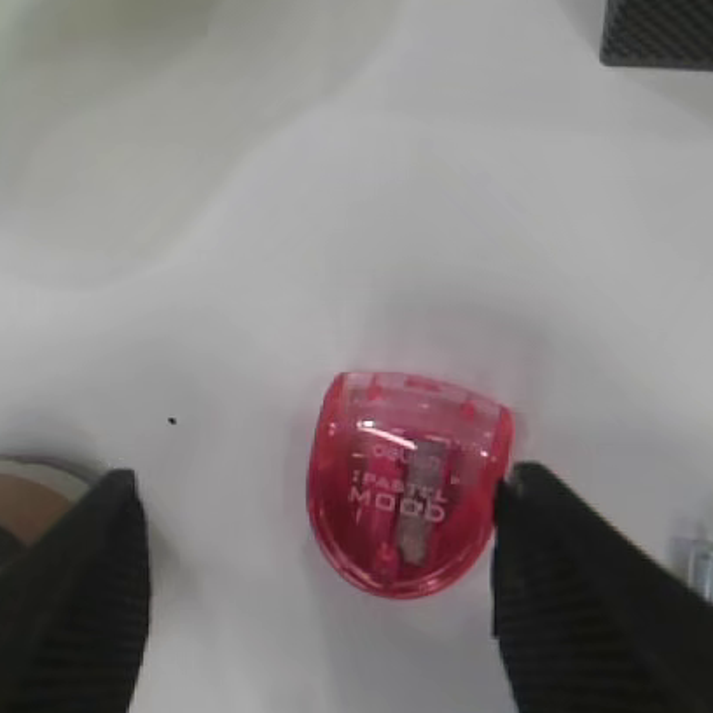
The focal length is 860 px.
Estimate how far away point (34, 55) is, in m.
0.198
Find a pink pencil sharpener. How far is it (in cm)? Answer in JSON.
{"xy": [409, 481], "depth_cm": 15.5}
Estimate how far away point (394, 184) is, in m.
0.179
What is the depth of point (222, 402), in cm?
18.5
